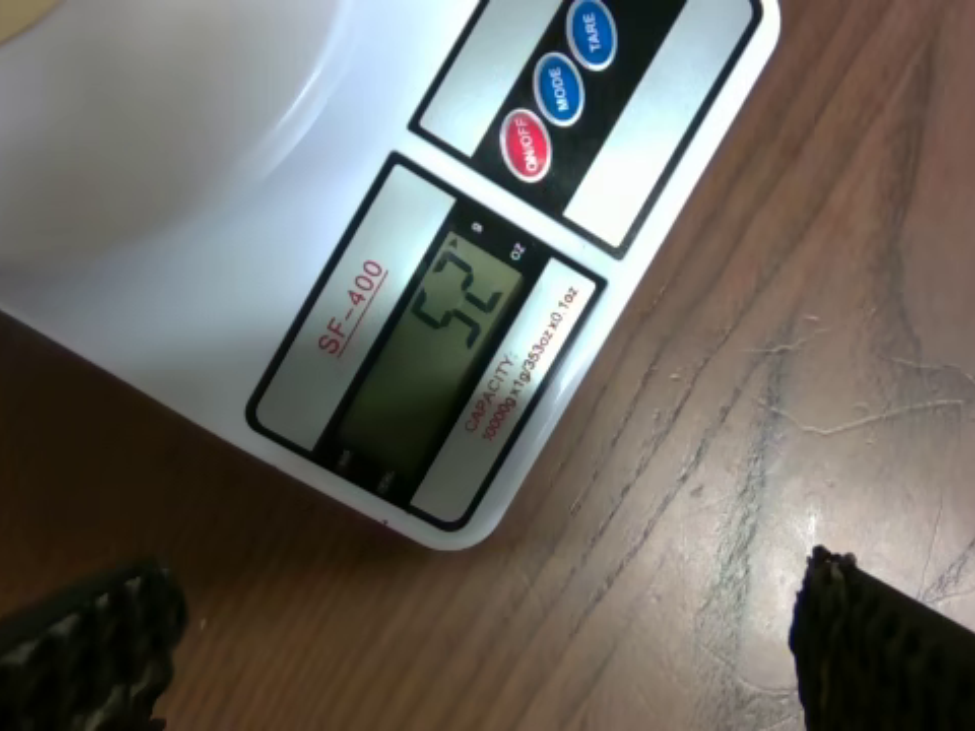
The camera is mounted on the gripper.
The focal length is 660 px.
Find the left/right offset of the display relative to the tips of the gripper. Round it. left 0.02 m
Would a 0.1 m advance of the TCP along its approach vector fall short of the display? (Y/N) N
